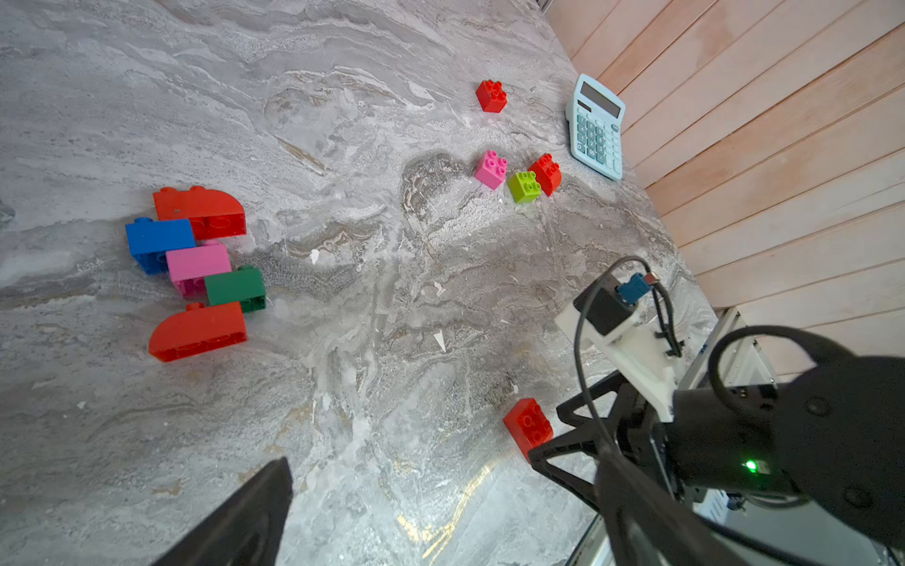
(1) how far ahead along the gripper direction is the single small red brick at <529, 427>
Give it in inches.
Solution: 6 inches
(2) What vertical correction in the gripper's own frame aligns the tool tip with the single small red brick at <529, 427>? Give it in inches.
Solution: 6 inches down
